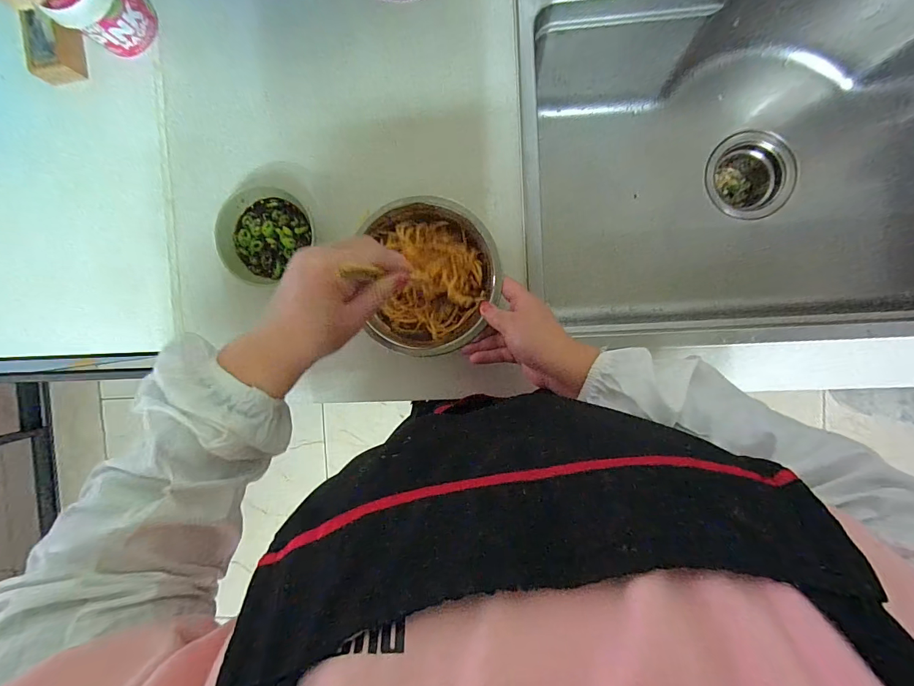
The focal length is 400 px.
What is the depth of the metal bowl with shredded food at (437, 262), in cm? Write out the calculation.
Endpoints: (428, 195), (428, 357)
True size ≈ 18.6 cm
Apparent size = 357 − 195 = 162 px
Depth = focal length × true size ÷ apparent size = 400 × 18.6 ÷ 162 = 45.9 cm
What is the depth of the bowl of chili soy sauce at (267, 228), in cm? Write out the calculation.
Endpoints: (213, 234), (314, 234)
True size ≈ 12.2 cm
Apparent size = 314 − 213 = 101 px
Depth = focal length × true size ÷ apparent size = 400 × 12.2 ÷ 101 = 48.3 cm
